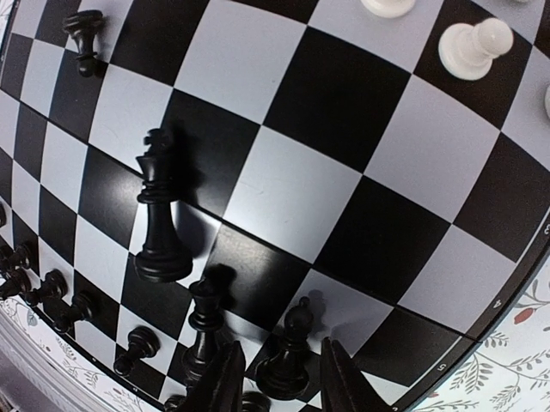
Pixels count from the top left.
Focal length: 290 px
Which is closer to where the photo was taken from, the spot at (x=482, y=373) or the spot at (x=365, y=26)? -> The spot at (x=365, y=26)
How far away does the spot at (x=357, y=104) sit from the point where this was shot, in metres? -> Approx. 0.074m
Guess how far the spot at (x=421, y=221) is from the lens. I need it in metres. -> Approx. 0.078m
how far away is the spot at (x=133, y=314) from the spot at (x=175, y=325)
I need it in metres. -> Approx. 0.023m
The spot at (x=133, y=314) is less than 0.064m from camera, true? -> No
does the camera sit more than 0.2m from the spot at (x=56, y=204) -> No
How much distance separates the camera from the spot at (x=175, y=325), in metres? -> Approx. 0.110m
